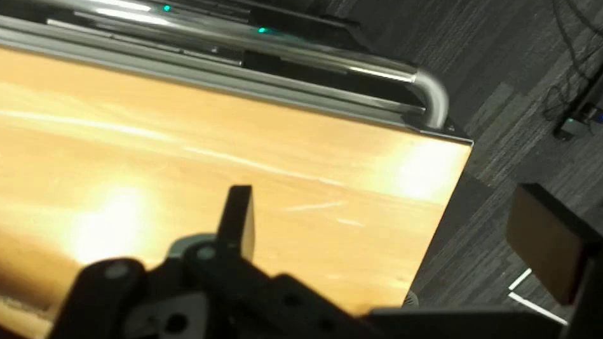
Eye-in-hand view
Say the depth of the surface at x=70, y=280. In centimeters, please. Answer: 54.4 centimeters
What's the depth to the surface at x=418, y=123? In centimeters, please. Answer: 52.5 centimeters
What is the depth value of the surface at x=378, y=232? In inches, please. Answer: 21.8 inches
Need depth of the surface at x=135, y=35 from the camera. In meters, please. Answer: 0.466 meters
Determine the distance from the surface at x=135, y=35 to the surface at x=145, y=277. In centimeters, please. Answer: 41.6 centimeters
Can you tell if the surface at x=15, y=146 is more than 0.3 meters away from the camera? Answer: yes
